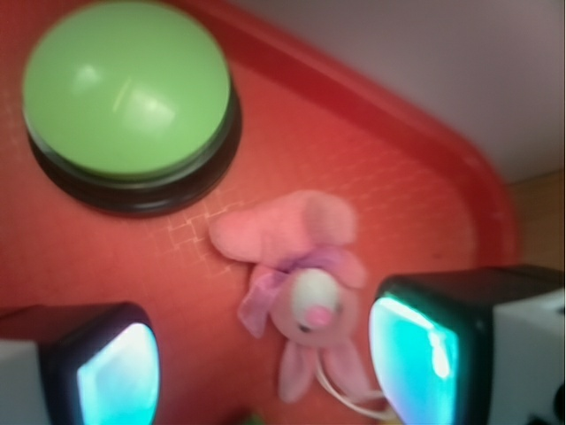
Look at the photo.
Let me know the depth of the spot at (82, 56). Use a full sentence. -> Along the camera's viewing axis, the spot at (82, 56) is 9.5 cm out.
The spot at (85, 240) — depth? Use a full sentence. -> The distance between the lens and the spot at (85, 240) is 11.2 cm.
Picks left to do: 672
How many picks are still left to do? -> 672 picks
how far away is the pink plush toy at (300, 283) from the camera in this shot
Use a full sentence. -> The pink plush toy at (300, 283) appears at a camera distance of 10.2 cm.
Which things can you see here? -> I can see a green domed button with a black base and a pink plush bunny with a purple bow on a red tray, between the gripper's fingers.
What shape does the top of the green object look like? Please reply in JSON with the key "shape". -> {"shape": "round dome"}
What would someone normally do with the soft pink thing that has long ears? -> Play with it or cuddle it
